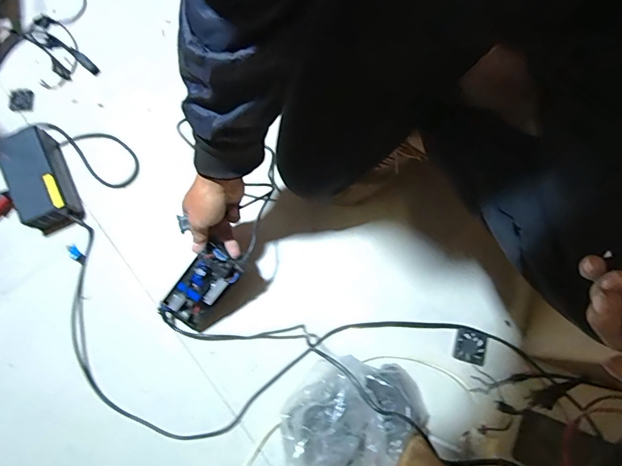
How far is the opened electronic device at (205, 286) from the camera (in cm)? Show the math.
Edges: (222, 244), (172, 317)
True size: about 13.4 cm
Size in pixels = sqrt((222 - 172)^2 + (317 - 244)^2) = 88 px
Focal length: about 400 px
Depth = focal length * true size / size in pixels = 400 * 13.4 / 88 = 60.9 cm
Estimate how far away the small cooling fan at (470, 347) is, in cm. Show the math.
Edges: (474, 330), (467, 362)
True size: about 5.6 cm
Size in pixels = sqrt((474 - 467)^2 + (362 - 330)^2) = 33 px
Depth = focal length * true size / size in pixels = 400 * 5.6 / 33 = 67.9 cm
